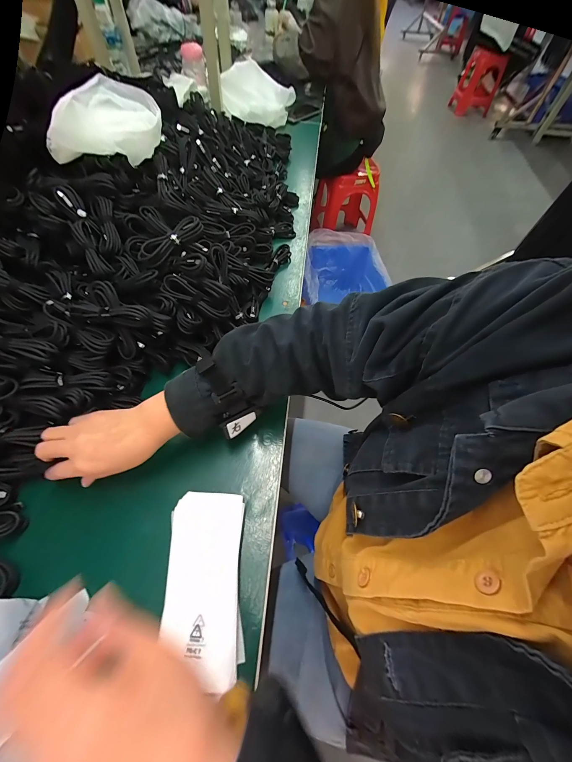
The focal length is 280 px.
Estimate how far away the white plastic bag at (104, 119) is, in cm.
46.8
